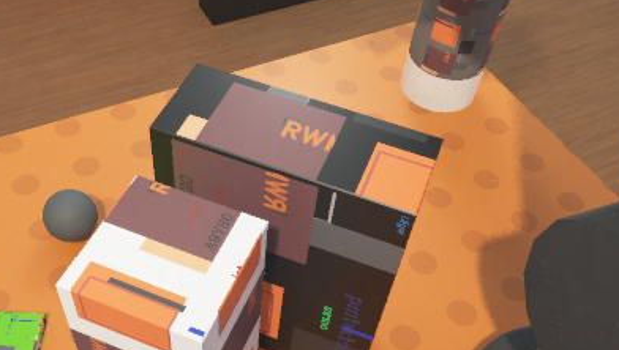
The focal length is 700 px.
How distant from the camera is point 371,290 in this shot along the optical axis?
0.399m

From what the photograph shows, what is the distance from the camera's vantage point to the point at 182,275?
0.985ft

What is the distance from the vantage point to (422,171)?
1.200 ft

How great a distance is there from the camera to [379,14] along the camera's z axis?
7.278 ft

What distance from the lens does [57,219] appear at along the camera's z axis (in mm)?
532

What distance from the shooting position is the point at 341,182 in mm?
355

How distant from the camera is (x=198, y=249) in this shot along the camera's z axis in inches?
12.23
